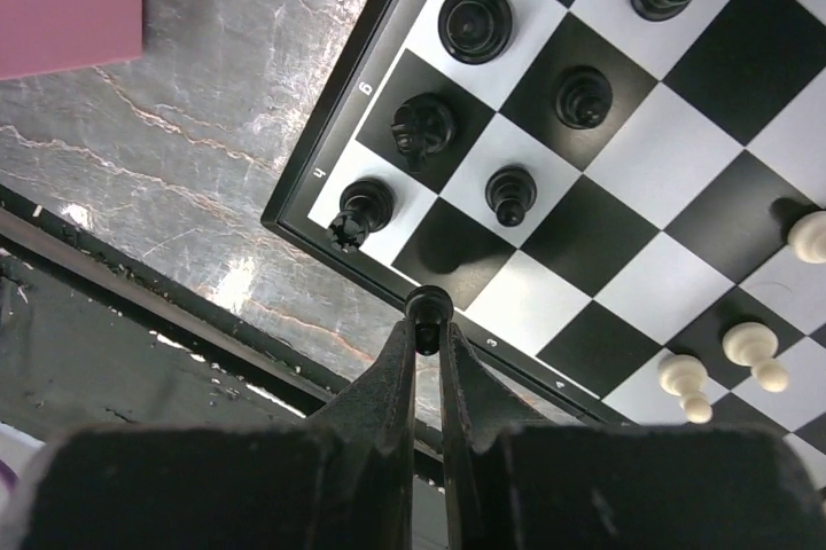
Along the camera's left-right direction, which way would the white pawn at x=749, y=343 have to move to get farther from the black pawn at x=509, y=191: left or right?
right
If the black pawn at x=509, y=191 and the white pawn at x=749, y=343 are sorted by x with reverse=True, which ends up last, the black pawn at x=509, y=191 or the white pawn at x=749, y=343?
the black pawn
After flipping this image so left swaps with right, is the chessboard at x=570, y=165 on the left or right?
left
